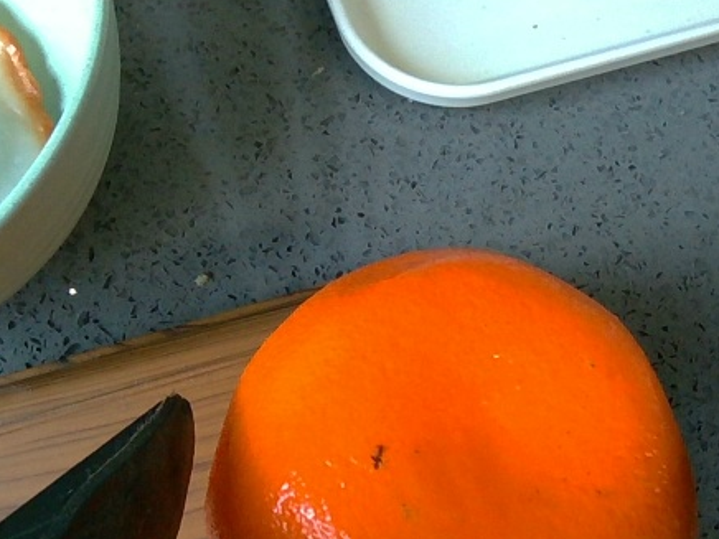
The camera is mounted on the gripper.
[INFO] the orange at (451, 454) z distance from camera: 77 mm
[INFO] farther of the spot at pixel (675, 276) and the spot at pixel (127, 370): the spot at pixel (675, 276)
[INFO] distance from camera to the spot at pixel (310, 172): 173 mm
[INFO] greater camera distance (the spot at pixel (561, 126), the spot at pixel (568, 332)): the spot at pixel (561, 126)
